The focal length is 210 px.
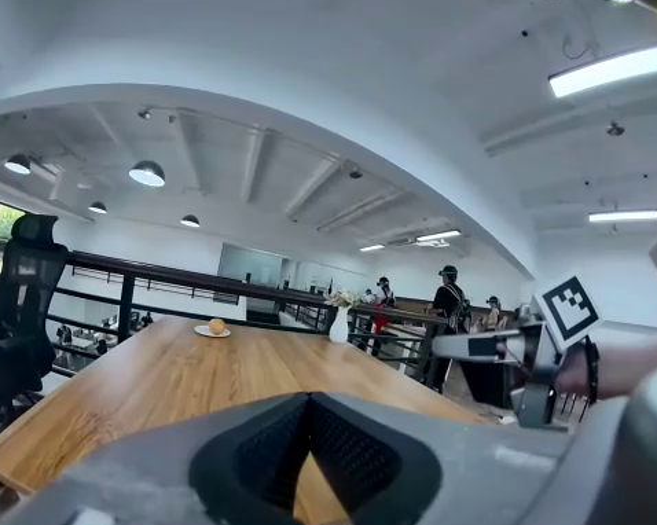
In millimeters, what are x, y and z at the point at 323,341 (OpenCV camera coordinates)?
(-20, 429, 1076)

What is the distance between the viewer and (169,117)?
2394 mm

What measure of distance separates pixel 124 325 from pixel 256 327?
78.2 centimetres

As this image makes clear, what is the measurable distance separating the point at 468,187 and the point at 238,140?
4006 millimetres

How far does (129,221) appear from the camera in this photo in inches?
183.28

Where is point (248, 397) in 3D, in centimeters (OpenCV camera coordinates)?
(-17.4, 30.4, 38.3)

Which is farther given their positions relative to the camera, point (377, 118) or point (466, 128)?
point (466, 128)

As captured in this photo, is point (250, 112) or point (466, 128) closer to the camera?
point (250, 112)

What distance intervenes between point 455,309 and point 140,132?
6.367 metres

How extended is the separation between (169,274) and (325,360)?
3.038ft

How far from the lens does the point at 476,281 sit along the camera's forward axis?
4739 millimetres

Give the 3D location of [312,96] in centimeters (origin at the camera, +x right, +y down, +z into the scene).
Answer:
(-8.3, -125.9, 137.0)

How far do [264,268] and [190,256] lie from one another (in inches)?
94.86

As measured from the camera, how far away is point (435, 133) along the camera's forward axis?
2040mm

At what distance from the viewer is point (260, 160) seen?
166.58 inches

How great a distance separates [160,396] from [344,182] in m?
4.724

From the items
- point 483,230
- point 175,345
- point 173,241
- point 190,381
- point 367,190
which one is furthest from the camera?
point 173,241

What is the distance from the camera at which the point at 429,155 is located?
191.3 cm

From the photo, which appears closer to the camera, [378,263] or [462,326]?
[462,326]

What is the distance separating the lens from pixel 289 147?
3.790 m

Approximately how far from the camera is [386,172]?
1742 mm

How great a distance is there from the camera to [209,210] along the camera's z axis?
5699mm

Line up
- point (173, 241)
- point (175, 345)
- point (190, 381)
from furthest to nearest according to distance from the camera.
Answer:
point (173, 241) → point (175, 345) → point (190, 381)
